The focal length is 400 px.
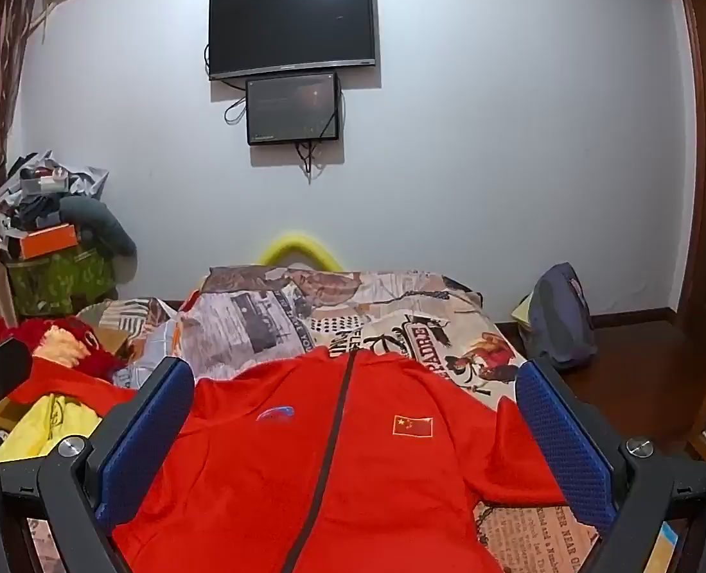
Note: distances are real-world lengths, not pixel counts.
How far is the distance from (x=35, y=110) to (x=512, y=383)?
260.0 cm

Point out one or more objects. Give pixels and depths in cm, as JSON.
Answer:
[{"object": "dark backpack", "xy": [559, 317], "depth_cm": 155.1}]

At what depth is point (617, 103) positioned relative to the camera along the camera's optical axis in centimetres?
145.6

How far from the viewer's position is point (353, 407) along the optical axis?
588 millimetres

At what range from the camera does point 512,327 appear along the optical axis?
184.7 centimetres

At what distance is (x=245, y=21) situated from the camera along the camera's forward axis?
1.368 meters

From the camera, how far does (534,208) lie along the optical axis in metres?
1.664

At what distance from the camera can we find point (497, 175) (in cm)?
162.4

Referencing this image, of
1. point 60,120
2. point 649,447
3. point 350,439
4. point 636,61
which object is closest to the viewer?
point 649,447

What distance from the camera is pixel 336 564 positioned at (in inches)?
11.91

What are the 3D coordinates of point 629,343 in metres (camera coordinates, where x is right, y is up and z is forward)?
(1.410, -0.323, 1.648)

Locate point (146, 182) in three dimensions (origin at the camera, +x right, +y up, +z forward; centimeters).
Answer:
(-101.5, 49.4, 170.1)

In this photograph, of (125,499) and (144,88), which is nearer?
(125,499)

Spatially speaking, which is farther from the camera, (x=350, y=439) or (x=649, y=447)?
(x=350, y=439)

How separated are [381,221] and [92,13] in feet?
6.342

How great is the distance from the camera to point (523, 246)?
1728 mm

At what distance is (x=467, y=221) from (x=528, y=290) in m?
0.480

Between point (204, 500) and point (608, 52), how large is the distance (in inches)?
86.79
